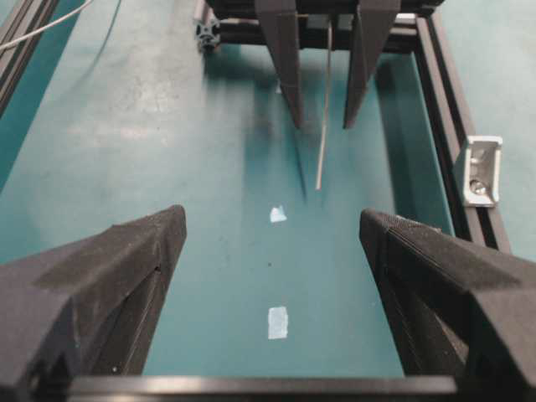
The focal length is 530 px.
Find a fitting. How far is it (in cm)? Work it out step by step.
Location: (479, 170)
Endpoints: (474, 207), (479, 135)
Apparent size = sqrt((479 - 474)^2 + (207 - 135)^2) = 72 px
Real size: about 3.9 cm
Distance from the camera = focal length * real size / apparent size = 530 * 3.9 / 72 = 28.7 cm
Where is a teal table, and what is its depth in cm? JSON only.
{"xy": [152, 126], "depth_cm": 37.7}
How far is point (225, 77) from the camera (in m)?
0.414
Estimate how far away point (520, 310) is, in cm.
8.8
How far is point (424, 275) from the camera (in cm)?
11.1
